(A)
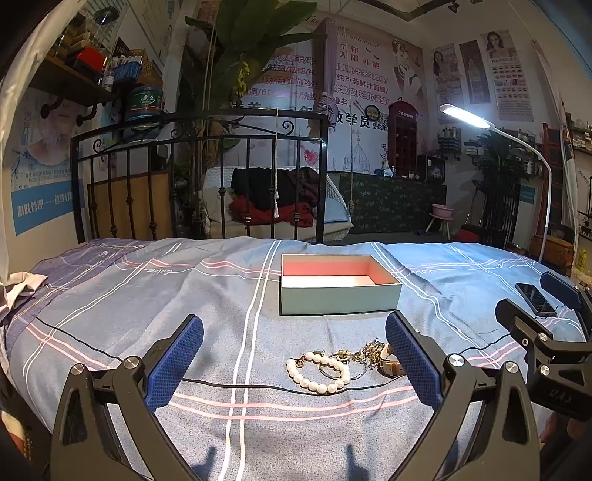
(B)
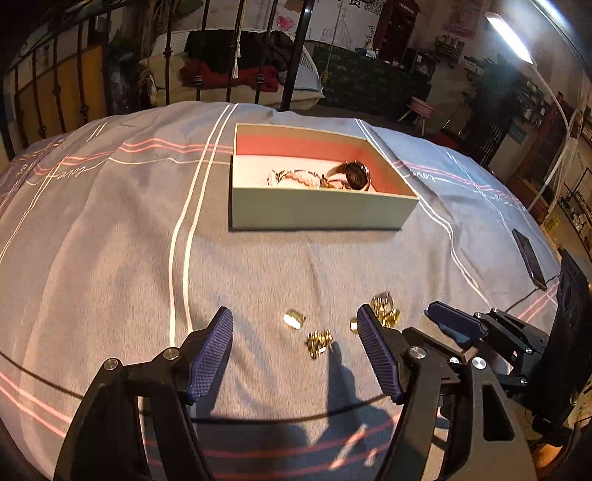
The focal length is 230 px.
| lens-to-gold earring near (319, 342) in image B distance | 0.15 m. |
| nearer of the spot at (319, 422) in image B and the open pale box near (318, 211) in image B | The spot at (319, 422) in image B. |
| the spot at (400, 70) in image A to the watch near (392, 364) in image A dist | 4.14 m. |
